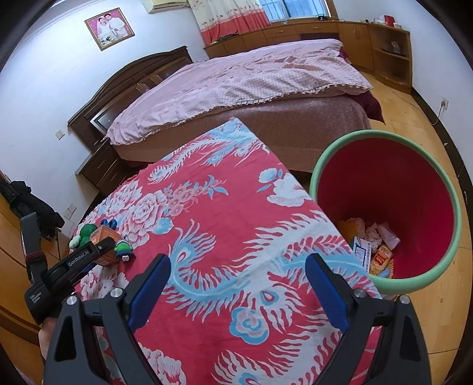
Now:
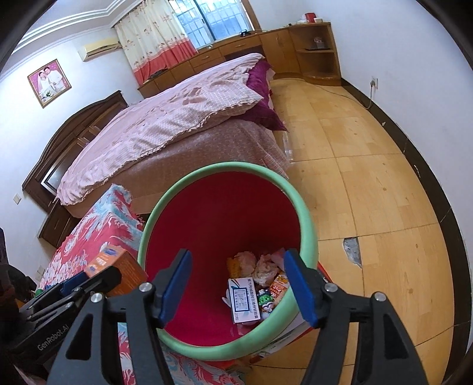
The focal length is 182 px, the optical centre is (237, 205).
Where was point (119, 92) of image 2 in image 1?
[185, 47]
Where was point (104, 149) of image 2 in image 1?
[173, 95]
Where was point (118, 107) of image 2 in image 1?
[182, 62]
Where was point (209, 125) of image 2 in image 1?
[324, 94]
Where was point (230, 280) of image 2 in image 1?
[355, 238]
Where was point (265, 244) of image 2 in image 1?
[377, 214]
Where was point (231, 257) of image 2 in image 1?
[344, 220]
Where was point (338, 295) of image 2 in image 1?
on the gripper
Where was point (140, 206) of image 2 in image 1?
hidden
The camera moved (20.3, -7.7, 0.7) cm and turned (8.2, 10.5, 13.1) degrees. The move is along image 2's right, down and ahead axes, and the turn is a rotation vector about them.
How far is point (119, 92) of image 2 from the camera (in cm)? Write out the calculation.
Match in image 1: (185, 47)
Lens distortion: too large to triangulate
Depth by eye ≈ 204.5 cm
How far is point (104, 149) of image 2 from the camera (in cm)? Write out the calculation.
Match in image 1: (173, 95)
Lens distortion: too large to triangulate
Depth by eye ≈ 115.6 cm
